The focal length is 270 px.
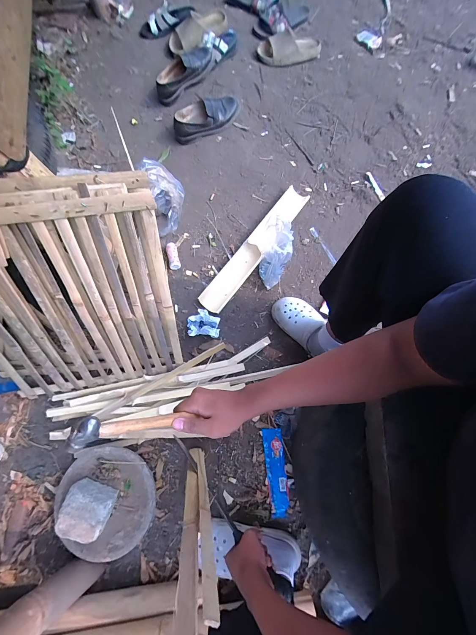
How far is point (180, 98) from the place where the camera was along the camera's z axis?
1.045m

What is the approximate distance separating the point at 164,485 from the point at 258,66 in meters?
1.533

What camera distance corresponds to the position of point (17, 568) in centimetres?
65.8

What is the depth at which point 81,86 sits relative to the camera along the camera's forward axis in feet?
3.579

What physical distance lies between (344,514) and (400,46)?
173.4 cm

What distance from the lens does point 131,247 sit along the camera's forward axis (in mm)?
551

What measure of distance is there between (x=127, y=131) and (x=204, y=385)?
38.83 inches

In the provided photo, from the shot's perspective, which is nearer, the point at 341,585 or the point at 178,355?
the point at 341,585

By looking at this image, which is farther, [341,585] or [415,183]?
[341,585]

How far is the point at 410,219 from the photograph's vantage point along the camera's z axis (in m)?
0.448

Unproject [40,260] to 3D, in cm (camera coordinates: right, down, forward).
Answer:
(-40.9, -11.7, 54.7)

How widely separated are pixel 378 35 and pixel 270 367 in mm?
1525

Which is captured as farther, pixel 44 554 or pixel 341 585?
pixel 44 554

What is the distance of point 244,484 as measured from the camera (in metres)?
0.712

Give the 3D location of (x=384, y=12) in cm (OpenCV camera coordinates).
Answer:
(64.0, -133.4, 119.6)

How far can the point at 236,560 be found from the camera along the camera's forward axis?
0.479m

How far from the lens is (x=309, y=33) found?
1086 mm

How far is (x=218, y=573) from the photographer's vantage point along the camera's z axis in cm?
61.6

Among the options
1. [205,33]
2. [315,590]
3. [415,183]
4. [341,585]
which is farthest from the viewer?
[205,33]

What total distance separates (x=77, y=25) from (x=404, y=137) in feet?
4.710

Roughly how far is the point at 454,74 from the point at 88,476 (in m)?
1.953

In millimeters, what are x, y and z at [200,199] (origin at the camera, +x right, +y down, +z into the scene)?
(-140, -432, 980)

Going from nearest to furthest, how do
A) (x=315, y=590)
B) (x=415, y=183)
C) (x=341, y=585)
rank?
(x=415, y=183) → (x=341, y=585) → (x=315, y=590)
